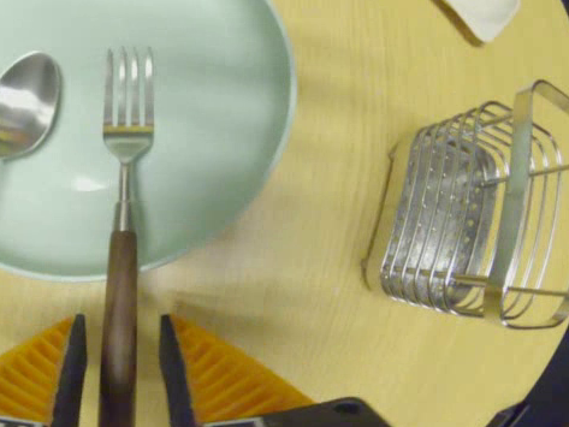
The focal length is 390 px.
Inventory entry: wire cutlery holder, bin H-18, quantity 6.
What's the camera's distance to the pale green round plate at [201, 11]? Report lengths in cm. Number only.
17.3
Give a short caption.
Gripper over a fork and plate
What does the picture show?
A gripper with orange fingers is positioned around a brown-handled fork that rests on a pale green plate, with a spoon on the plate and a metal wire basket nearby.
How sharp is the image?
The image is somewhat soft and slightly blurry.
Need depth of the dark brown wooden handle at [119, 276] from the camera. Report lengths in cm. Number only.
13.6
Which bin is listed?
The listed bin is H-18.
which is deeper the spot at pixel [356, 88] or the spot at pixel [100, 120]
spot at pixel [356, 88]
